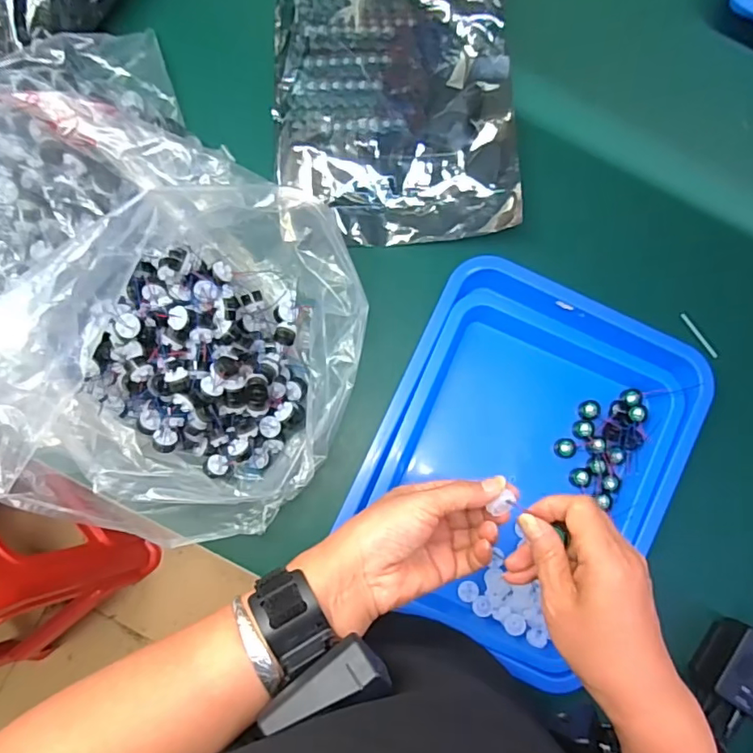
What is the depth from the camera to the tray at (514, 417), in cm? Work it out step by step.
Edge pixels: (599, 303), (450, 626)
Actual size across the line of sight ≈ 37.4 cm
Apparent size = √((599 − 450)² + (626 − 303)²) = 356 px
Focal length ≈ 540 px
Depth = focal length × actual size ÷ apparent size = 540 × 37.4 ÷ 356 = 56.7 cm
